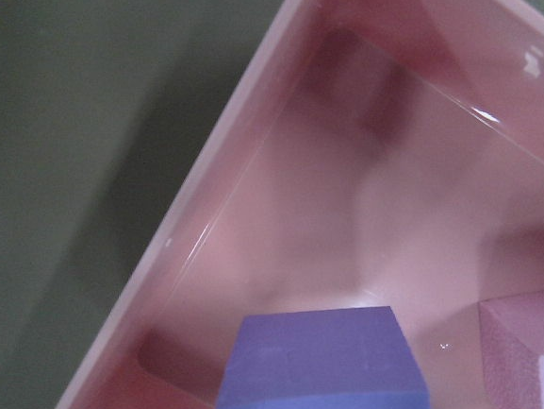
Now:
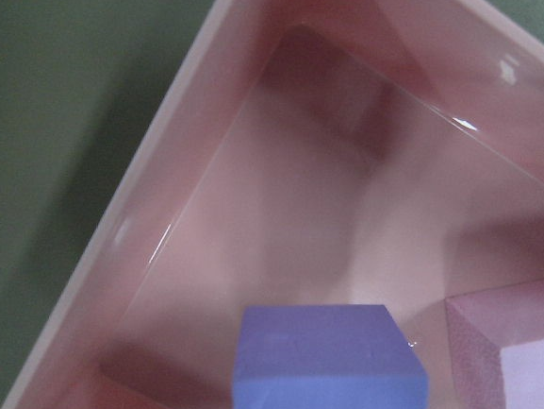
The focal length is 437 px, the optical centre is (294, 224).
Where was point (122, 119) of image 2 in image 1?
[163, 119]
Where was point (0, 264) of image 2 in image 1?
[43, 257]
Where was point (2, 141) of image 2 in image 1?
[48, 138]
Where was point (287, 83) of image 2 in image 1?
[326, 84]
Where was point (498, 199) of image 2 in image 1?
[536, 204]
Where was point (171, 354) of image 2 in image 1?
[205, 349]
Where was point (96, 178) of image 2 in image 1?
[137, 175]
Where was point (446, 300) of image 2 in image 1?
[480, 304]
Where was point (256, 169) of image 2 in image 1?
[294, 169]
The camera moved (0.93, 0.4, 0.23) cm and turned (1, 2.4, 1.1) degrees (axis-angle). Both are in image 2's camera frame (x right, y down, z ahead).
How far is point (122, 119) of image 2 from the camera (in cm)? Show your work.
Match in image 1: (163, 119)
Lens distortion: small
Corrected for the turn = (163, 119) rotated by (-1, -2.4, -1.1) degrees = (141, 128)
Parallax in x = 141 - 122 = 19 px
Pixels from centre = 141 - 294 = -153 px
Depth = (focal length · move right - pixels from centre · move ahead) / parallax = (437 · 0.93 - (-153) · 0.23) / 19 = (406.41 - (-35.19)) / 19 = 441.6 / 19 = 23.2 cm
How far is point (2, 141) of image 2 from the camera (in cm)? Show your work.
Match in image 1: (48, 138)
Lens distortion: small
Corrected for the turn = (48, 138) rotated by (-1, -2.4, -1.1) degrees = (23, 149)
Parallax in x = 23 - 2 = 21 px
Pixels from centre = 23 - 294 = -271 px
Depth = (focal length · move right - pixels from centre · move ahead) / parallax = (437 · 0.93 - (-271) · 0.23) / 21 = (406.41 - (-62.33)) / 21 = 468.74 / 21 = 22.3 cm
